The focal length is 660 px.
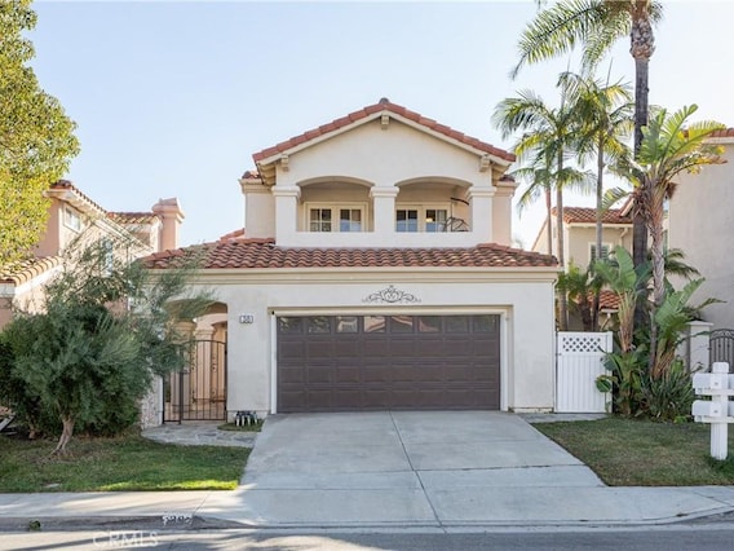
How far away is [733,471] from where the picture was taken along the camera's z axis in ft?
31.5

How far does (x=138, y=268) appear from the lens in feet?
35.6

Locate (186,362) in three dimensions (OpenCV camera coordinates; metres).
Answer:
(-3.14, 1.52, 11.41)

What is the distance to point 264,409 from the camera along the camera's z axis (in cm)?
1406

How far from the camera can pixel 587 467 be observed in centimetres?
992

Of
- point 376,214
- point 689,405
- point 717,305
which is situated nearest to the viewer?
point 689,405

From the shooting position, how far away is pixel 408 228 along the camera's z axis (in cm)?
1833

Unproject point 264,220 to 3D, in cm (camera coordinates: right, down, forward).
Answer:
(-281, -150, 1796)

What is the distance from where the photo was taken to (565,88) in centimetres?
2005

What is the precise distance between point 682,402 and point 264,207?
443 inches

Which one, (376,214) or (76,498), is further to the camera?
(376,214)

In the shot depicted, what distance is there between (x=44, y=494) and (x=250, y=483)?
266 cm

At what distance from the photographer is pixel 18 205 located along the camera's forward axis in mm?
10888

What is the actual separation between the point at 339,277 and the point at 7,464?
721 centimetres

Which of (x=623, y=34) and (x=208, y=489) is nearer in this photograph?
(x=208, y=489)

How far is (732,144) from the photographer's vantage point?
19.1 metres

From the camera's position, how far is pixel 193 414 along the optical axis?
15826 mm

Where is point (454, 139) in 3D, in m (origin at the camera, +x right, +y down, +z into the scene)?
(2.18, -3.42, 16.48)

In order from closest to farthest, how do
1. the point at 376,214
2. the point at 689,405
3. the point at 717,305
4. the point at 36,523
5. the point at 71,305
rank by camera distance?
1. the point at 36,523
2. the point at 71,305
3. the point at 689,405
4. the point at 376,214
5. the point at 717,305

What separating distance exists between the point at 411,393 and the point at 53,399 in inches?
289

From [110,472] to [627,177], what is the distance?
11520 mm

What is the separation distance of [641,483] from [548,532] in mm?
2494
